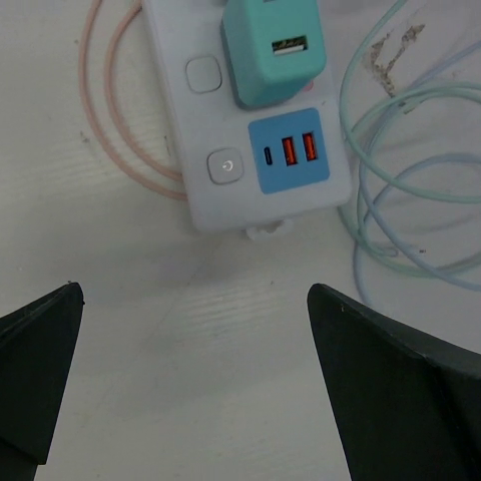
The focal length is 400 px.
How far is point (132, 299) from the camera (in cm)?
22.3
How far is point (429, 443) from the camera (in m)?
0.072
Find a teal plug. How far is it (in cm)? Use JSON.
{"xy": [274, 50], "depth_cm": 14.0}
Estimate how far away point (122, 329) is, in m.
0.225
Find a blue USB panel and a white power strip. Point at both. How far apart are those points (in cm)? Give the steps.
Blue USB panel: at (289, 150), depth ≈ 19.0 cm
White power strip: at (176, 130), depth ≈ 18.5 cm
Difference across the image ≈ 5.4 cm
Depth difference = 19.0 - 18.5 = 0.5 cm
Total distance = √(difference across the image² + depth difference²) = √(5.4² + 0.5²) = 5.4 cm
